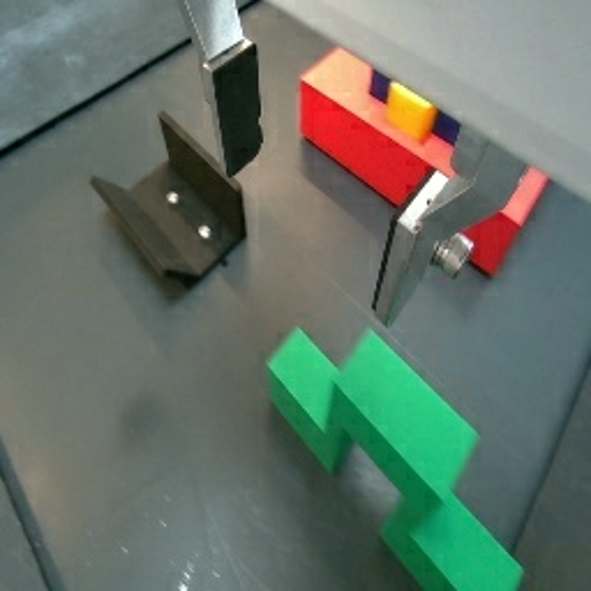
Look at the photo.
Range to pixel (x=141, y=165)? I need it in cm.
39.6

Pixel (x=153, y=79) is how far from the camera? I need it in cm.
47.1

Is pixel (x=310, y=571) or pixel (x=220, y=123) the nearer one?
pixel (x=220, y=123)

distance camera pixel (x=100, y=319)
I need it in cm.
30.9

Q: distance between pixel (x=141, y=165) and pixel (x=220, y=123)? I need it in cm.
28.4

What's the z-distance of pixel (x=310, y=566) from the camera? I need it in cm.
22.6

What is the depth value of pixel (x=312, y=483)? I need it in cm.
24.9

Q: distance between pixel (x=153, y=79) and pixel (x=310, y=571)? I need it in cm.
46.4

